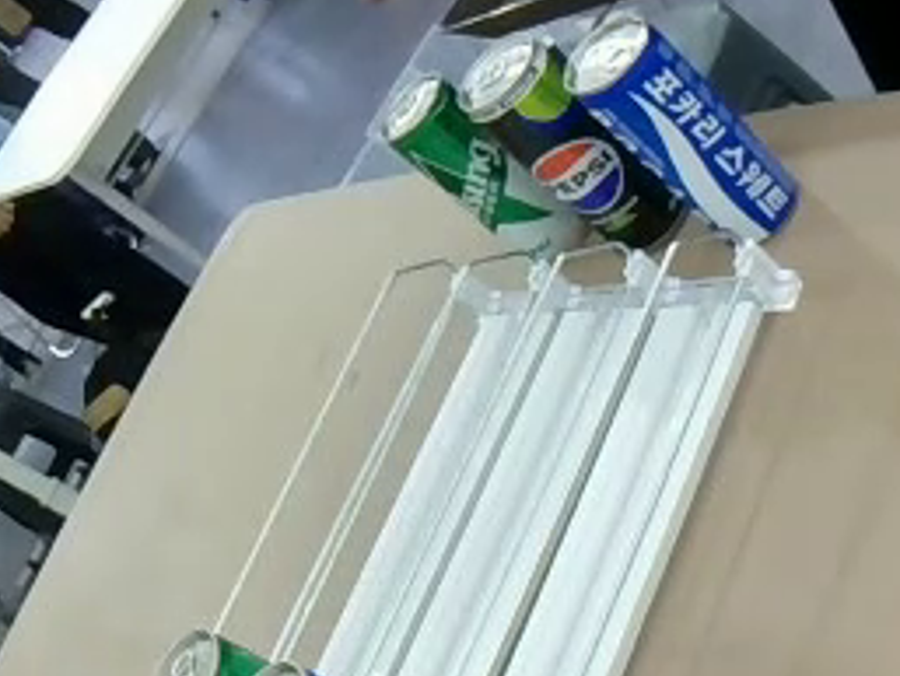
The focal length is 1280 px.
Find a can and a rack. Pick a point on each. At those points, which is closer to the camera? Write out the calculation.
Can: at (635, 82), depth ≈ 58.0 cm
Rack: at (520, 502), depth ≈ 67.0 cm
Compare the depths: 58.0 < 67.0
Closer: can
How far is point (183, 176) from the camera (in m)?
4.166
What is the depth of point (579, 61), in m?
0.602
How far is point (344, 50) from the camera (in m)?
3.720
